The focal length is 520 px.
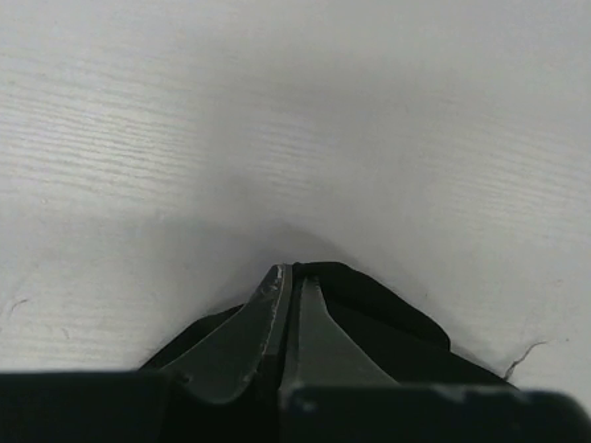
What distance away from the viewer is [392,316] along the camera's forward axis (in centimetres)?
20.4

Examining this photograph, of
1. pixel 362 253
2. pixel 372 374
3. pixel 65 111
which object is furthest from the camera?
pixel 362 253

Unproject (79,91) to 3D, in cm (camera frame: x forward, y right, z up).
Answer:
(18.0, -7.4, 4.4)

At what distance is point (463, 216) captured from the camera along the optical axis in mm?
208

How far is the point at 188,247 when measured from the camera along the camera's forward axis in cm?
19.3

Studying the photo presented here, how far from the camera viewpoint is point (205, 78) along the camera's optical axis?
0.185 m

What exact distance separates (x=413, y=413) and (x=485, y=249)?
193 mm

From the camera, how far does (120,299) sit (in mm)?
193

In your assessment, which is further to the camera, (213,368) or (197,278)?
(197,278)

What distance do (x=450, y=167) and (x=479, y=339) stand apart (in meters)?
0.074

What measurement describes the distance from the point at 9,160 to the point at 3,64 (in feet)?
0.105

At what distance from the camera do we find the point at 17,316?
188mm

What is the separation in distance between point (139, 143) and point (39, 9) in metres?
0.054

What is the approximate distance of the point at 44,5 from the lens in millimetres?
174

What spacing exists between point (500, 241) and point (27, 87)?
186mm

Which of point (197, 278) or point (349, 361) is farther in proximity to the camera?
point (197, 278)

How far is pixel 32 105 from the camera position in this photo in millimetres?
178

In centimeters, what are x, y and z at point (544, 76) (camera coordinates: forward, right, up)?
(20.4, 9.9, 5.8)

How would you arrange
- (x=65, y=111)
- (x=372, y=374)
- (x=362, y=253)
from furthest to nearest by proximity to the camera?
1. (x=362, y=253)
2. (x=65, y=111)
3. (x=372, y=374)

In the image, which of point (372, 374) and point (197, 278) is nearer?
point (372, 374)

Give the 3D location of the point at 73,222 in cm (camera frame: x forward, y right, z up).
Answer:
(18.6, -7.9, 0.0)

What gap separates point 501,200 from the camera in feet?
0.686

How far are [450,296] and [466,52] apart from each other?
0.097 meters
